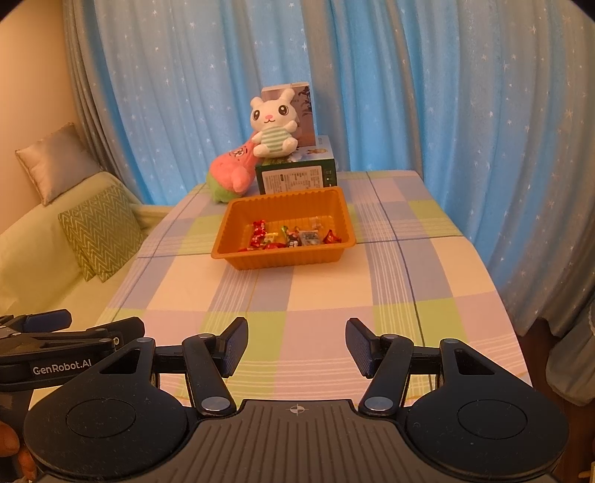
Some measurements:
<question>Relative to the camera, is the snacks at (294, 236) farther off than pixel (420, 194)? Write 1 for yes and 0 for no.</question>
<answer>0</answer>
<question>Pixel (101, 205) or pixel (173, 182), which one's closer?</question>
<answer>Pixel (101, 205)</answer>
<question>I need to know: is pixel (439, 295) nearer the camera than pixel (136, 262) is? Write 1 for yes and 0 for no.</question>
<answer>1</answer>
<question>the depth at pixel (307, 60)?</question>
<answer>Roughly 77.7 centimeters</answer>
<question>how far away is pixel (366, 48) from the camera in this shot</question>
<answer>Roughly 69.7 centimeters</answer>
